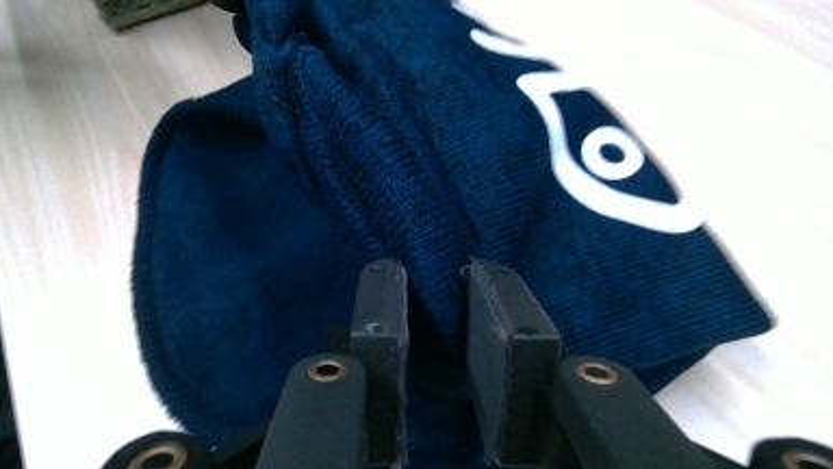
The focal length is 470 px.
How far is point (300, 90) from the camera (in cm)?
11.8
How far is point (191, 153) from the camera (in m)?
0.209
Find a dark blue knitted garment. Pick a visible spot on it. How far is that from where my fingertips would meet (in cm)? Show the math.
Where the fingertips would meet: at (424, 288), depth ≈ 11.2 cm
Dark blue knitted garment: at (406, 144), depth ≈ 11.1 cm
Forward = object depth - fingertip depth = 11.1 - 11.2 = -0.1 cm
Right of the fingertips ≈ -0.4 cm
Down from the fingertips ≈ -3.4 cm
Distance = sqrt(forward^2 + right^2 + down^2) = sqrt((-0.1)^2 + (-0.4)^2 + (-3.4)^2) = 3.4 cm
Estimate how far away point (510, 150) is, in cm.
12.3
